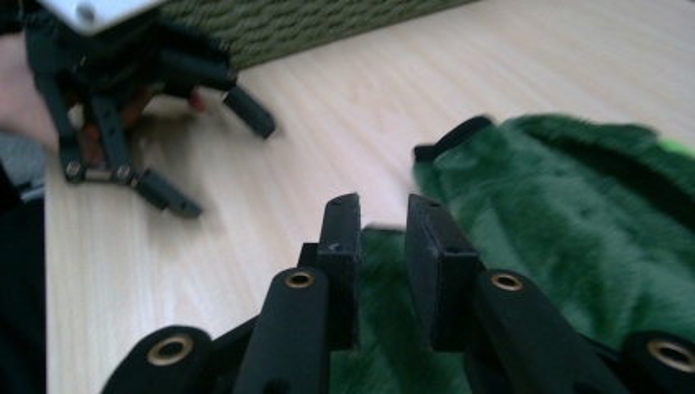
Depth estimate for the spot at (90, 187), please.
around 0.257 metres
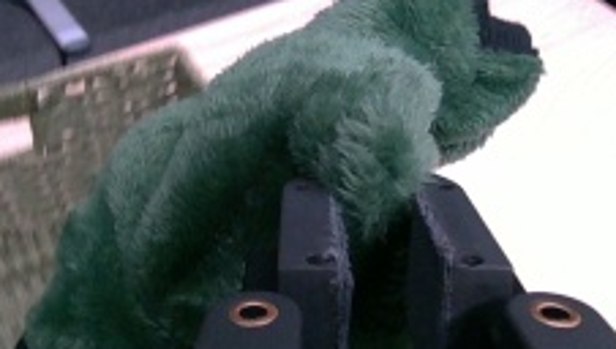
Depth estimate for the spot at (1, 216), please.
around 0.353 metres
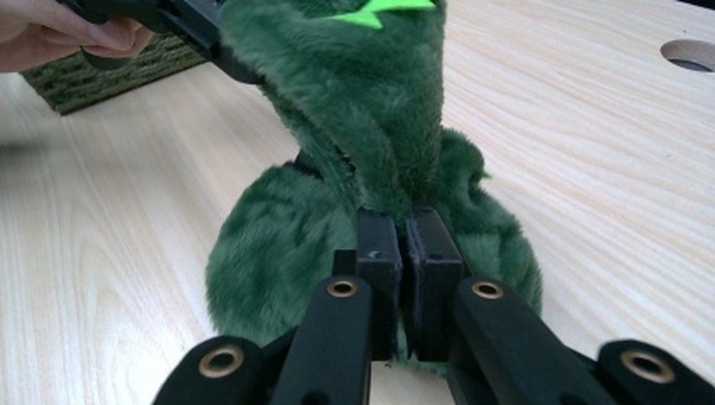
Depth estimate for the spot at (390, 127), please.
around 0.091 metres
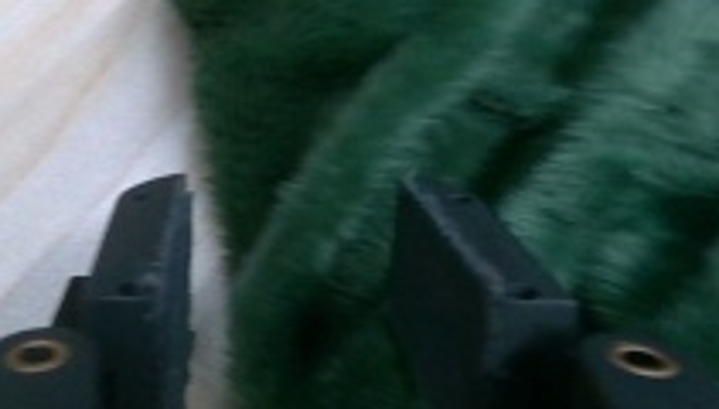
Depth estimate for the spot at (83, 226), please.
around 0.120 metres
